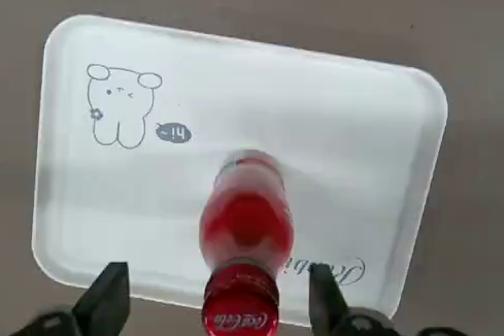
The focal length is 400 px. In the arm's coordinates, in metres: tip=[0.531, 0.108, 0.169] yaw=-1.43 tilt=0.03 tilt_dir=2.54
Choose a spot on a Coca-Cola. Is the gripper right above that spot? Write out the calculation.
Coca-Cola: at (245, 224)
Spot straight below the gripper: (220, 276)
Error right in the image ~ 0.009 m
Error up in the image ~ 0.008 m
Image right, in the arm's axes = (cos(yaw), sin(yaw)) = (cos(-1.43), sin(-1.43)) = (0.140, -0.990)
Image up, in the arm's axes = (-sin(yaw), cos(yaw)) = (0.990, 0.140)
Move = error right * image right + error up * image up = 0.009 * (0.140, -0.990) + 0.008 * (0.990, 0.140) = (0.009, -0.008) m
Target = tip + move = (0.531, 0.108) + (0.009, -0.008) = (0.540, 0.100) m
Length of the move = sqrt(0.009**2 + (-0.008)**2) = 0.012 m
Lined up (within 0.02 m)? 0.012 < 0.02, so yes
